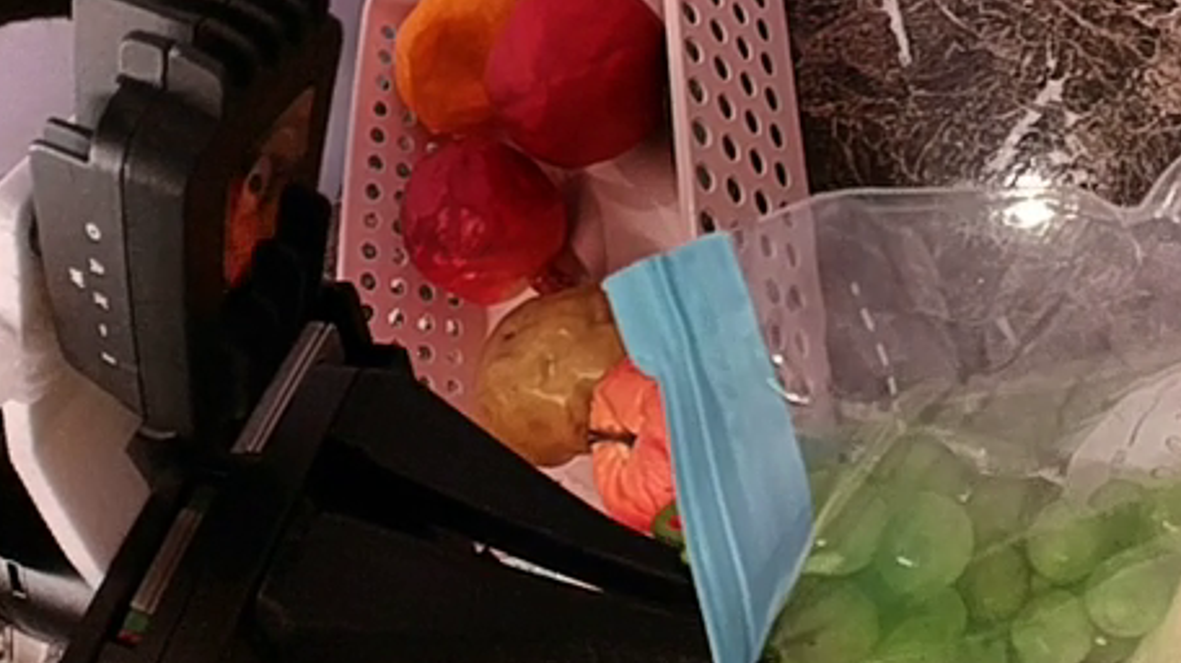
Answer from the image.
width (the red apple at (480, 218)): 0.069 metres.
